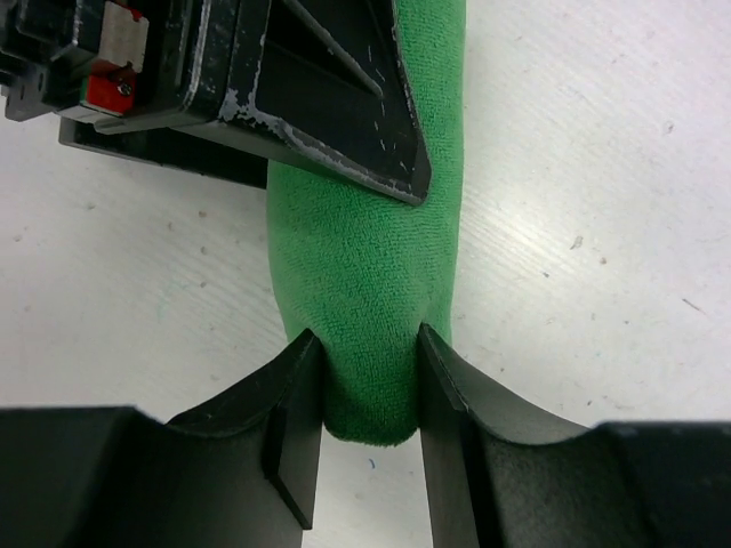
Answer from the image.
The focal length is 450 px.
Q1. Find the distance between the green towel at 366,240 and the camera. Use a full sentence.
A1. The camera's distance to the green towel at 366,240 comes out to 128 mm.

Q2. Please tell me whether point 144,49 or the table at 594,171 is farther from the camera. Answer in a sentence.
A2. Given point 144,49 and the table at 594,171, the farther one from the lens is the table at 594,171.

Q3. What's the camera depth reading for point 336,171? Tell me briefly.
A3. Point 336,171 lies at roughly 113 mm from the camera.

Q4. Between point 386,192 and point 152,30, what's closest to the camera? Answer in a sentence.
A4. For point 386,192 versus point 152,30, closer to the camera is point 152,30.

Q5. What distance separates point 351,400 from the camera? Tell me briefly.
A5. The distance between the lens and point 351,400 is 130 mm.

Q6. Camera-to-point 409,421 range? Tell me briefly.
A6. Measured from the camera, point 409,421 is 134 mm away.

Q7. What depth does the camera see point 344,34 at? Answer in a sentence.
A7. From the viewpoint of this photo, point 344,34 is 102 mm away.

